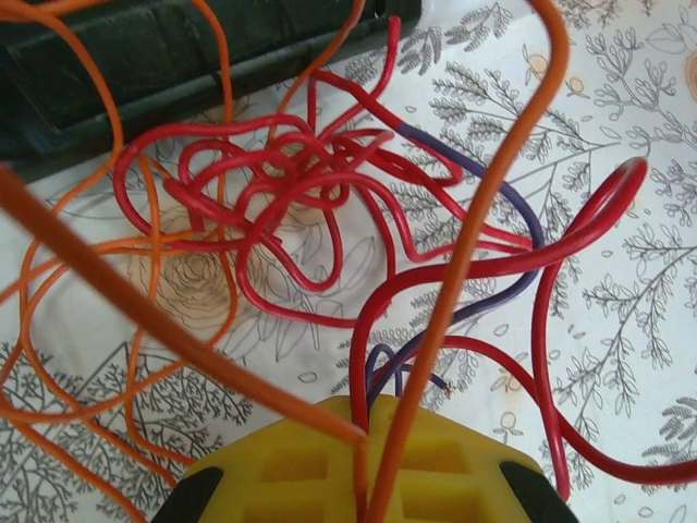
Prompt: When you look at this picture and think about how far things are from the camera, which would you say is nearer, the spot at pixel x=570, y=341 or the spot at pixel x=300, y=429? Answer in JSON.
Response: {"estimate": "spot at pixel x=300, y=429"}

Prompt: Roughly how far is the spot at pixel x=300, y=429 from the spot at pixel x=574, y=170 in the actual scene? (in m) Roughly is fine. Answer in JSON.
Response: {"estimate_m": 0.16}

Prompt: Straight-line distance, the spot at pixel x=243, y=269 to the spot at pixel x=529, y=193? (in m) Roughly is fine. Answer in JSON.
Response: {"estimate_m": 0.11}

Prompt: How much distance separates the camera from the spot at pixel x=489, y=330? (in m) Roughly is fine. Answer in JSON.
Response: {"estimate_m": 0.15}

